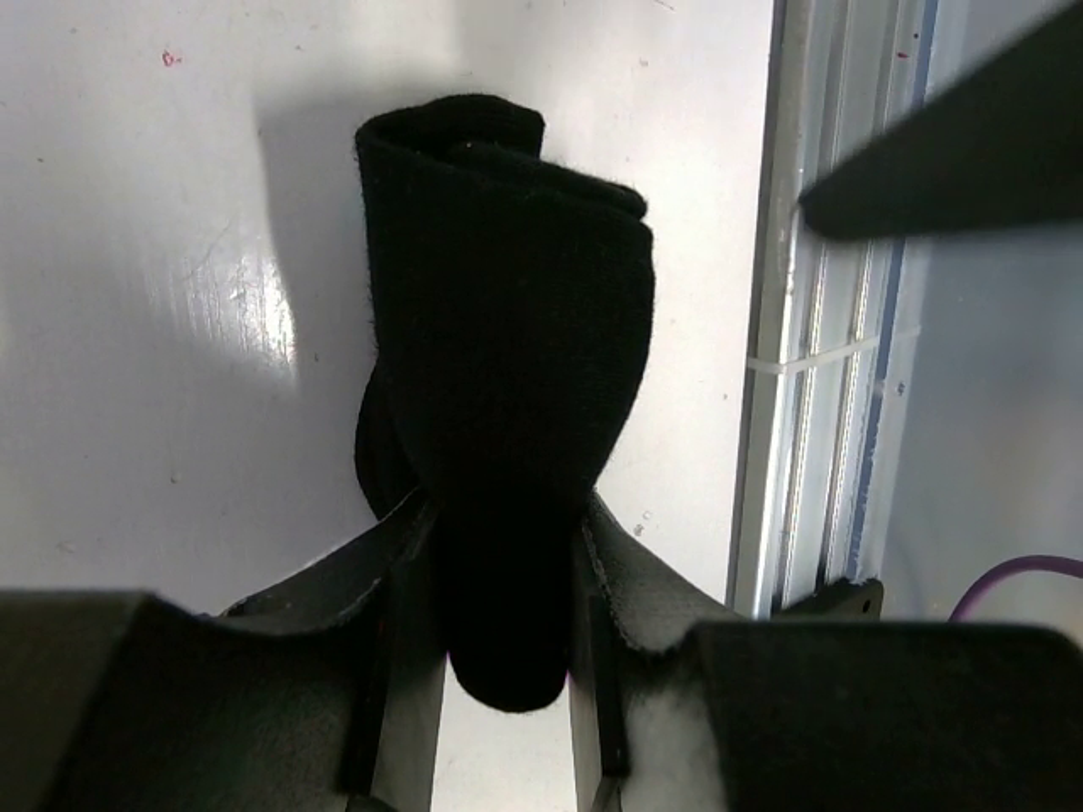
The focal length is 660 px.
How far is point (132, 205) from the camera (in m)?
0.11
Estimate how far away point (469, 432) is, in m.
0.11
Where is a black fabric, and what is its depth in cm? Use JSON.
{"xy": [510, 261], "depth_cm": 10.1}
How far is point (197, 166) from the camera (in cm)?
11.3
